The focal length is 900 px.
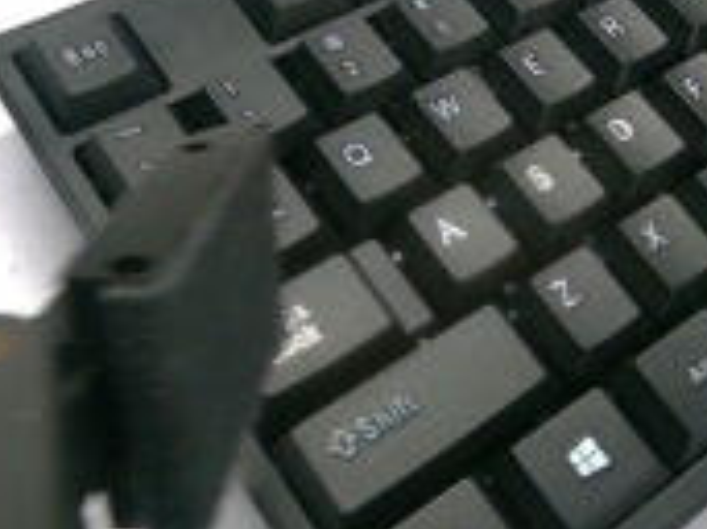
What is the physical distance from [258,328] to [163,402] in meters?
0.021

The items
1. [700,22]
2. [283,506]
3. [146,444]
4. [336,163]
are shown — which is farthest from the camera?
[700,22]

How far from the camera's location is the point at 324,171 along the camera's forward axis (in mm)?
144

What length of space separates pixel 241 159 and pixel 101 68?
0.198 ft

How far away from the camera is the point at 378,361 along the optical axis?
13.2 cm

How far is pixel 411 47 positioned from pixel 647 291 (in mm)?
59

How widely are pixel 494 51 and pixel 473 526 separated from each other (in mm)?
86

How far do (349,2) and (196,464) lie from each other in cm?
10.6

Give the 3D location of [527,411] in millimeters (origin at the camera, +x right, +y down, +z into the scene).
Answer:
(26, 21, 129)

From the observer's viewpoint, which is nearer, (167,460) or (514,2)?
(167,460)

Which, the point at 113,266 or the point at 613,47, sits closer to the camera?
the point at 113,266

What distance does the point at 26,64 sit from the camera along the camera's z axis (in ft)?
0.498

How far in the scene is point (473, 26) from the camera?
15.9 centimetres

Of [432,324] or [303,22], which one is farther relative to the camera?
[303,22]

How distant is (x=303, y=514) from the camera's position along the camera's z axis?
0.121m

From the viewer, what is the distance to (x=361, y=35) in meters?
0.157

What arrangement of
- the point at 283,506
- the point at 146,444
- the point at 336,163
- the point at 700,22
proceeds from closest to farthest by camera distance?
the point at 146,444
the point at 283,506
the point at 336,163
the point at 700,22

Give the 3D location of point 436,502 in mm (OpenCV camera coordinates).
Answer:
(11, 32, 120)

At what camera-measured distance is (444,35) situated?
157mm

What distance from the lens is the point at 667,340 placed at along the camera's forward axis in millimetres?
133

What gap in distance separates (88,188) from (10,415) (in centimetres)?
7.6

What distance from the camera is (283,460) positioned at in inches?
4.88

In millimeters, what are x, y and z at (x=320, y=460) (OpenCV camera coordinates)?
(-4, 26, 121)
